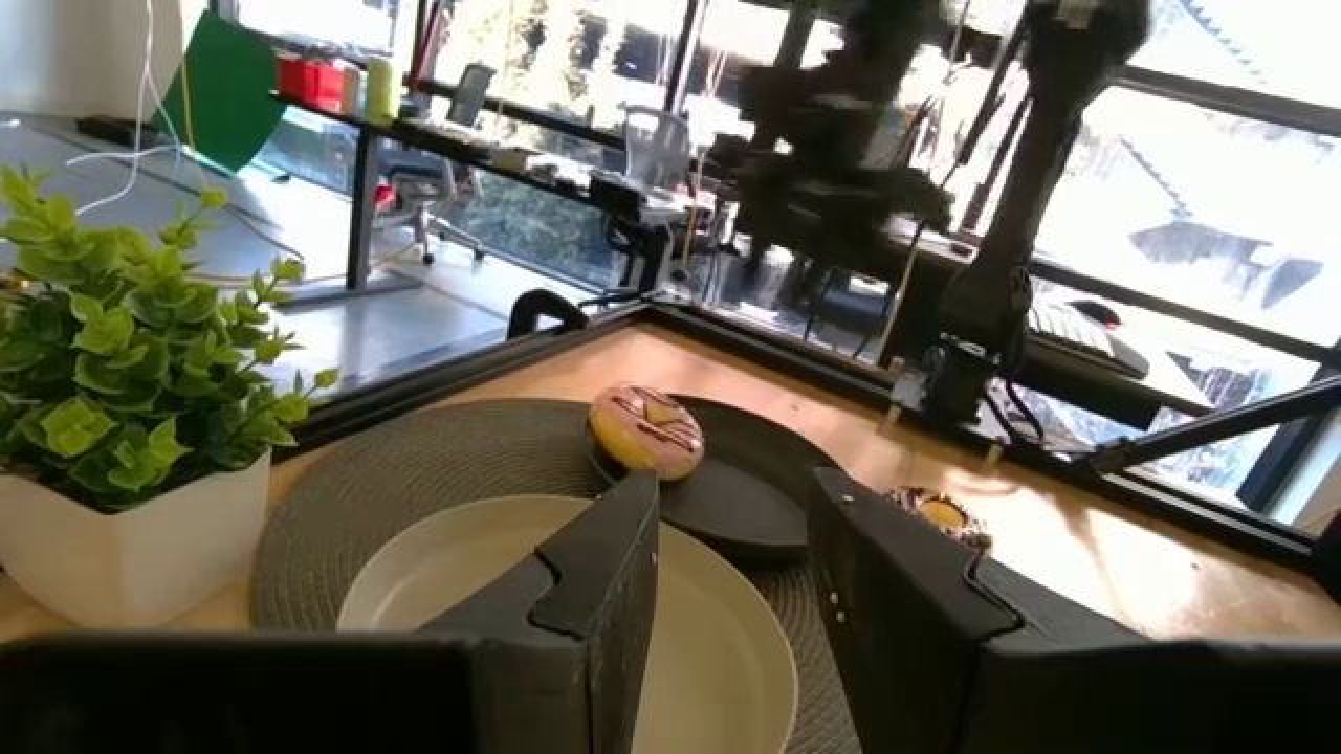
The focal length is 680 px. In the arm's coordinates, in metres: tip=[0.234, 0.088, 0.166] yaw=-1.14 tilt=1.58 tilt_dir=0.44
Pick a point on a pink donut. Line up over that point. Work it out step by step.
Pink donut: pixel (644, 428)
Where the gripper would land: below the image
Gap right in the image ≈ 0.001 m
Gap up in the image ≈ 0.316 m
Image right, in the arm's axes = (cos(yaw), sin(yaw)) = (cos(-1.14), sin(-1.14)) = (0.418, -0.909)
Image up, in the arm's axes = (-sin(yaw), cos(yaw)) = (0.909, 0.418)
Move = gap right × image right + gap up × image up = 0.001 × (0.418, -0.909) + 0.316 × (0.909, 0.418) = (0.288, 0.131) m
Goal = tip + move = (0.234, 0.088) + (0.288, 0.131) = (0.522, 0.219) m
Distance to move = √(0.288² + 0.131²) = 0.316 m
Lined up to begin with (within 0.02 m)? 0.316 ≥ 0.02, so no
